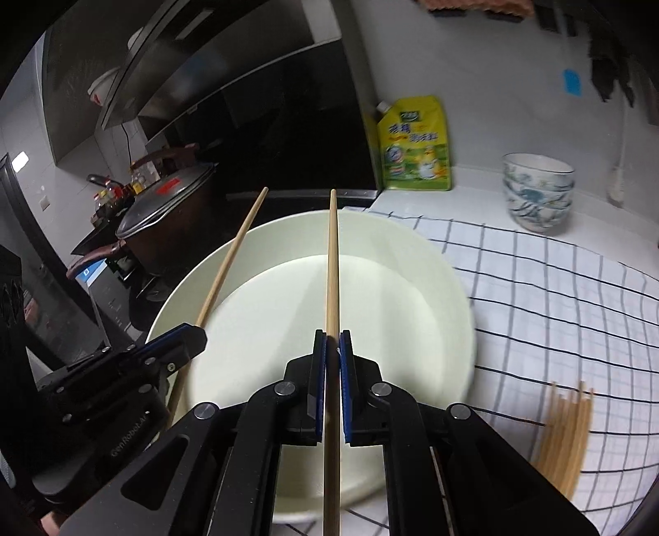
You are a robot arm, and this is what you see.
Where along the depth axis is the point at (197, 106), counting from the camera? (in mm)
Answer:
463 mm
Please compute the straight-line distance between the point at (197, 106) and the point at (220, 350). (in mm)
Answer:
602 mm
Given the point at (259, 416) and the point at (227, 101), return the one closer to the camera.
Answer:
the point at (259, 416)
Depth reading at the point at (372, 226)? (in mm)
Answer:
252 mm
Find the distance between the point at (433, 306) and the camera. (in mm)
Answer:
213 mm
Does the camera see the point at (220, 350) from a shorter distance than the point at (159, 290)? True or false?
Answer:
true
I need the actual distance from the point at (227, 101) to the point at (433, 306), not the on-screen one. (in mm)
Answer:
568 mm
